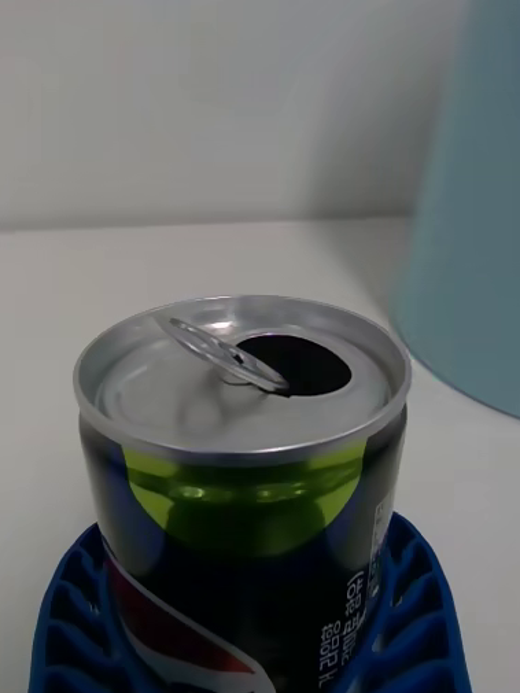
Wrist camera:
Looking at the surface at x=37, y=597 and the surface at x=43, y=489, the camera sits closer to the surface at x=37, y=597.
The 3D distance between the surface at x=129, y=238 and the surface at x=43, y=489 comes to 0.194 m.
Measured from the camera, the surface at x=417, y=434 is 0.231 m away.
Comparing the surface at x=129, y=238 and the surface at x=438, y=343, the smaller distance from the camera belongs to the surface at x=438, y=343.
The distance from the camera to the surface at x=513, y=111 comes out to 0.189 m.
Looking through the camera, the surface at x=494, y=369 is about 0.236 m away.
